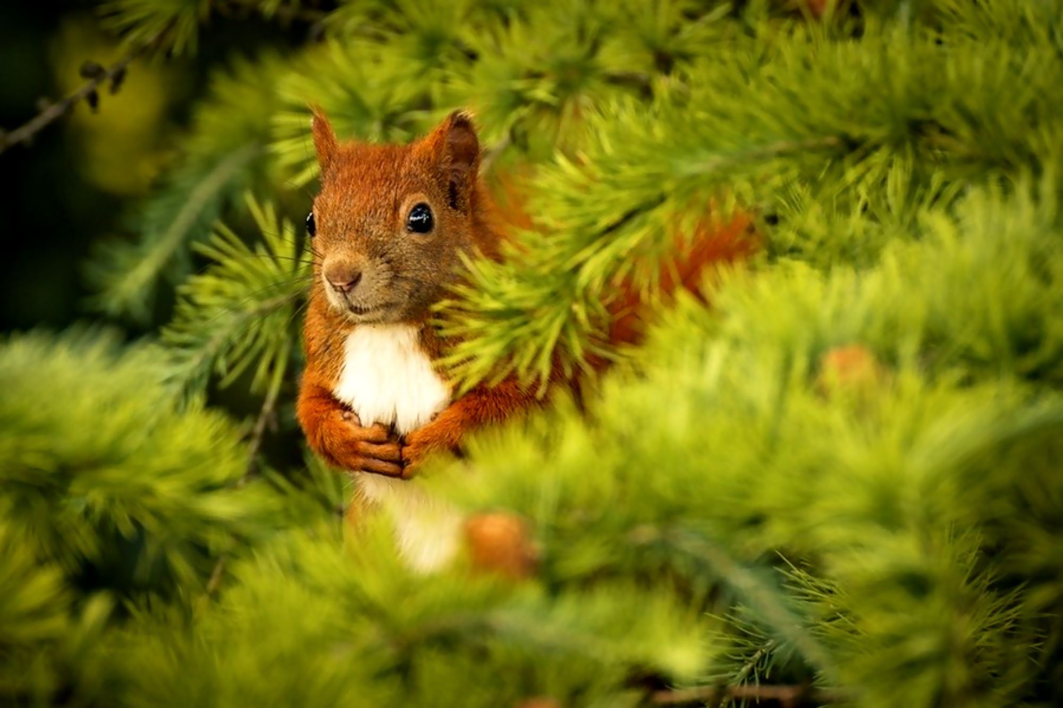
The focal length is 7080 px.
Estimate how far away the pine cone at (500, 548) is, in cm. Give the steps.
Edge pixels: (465, 544), (534, 544)
Real span ≈ 2.1 cm
Apparent span = 534 − 465 = 69 px
Distance = focal length × real span ÷ apparent span = 7080 × 2.1 ÷ 69 = 215.5 cm
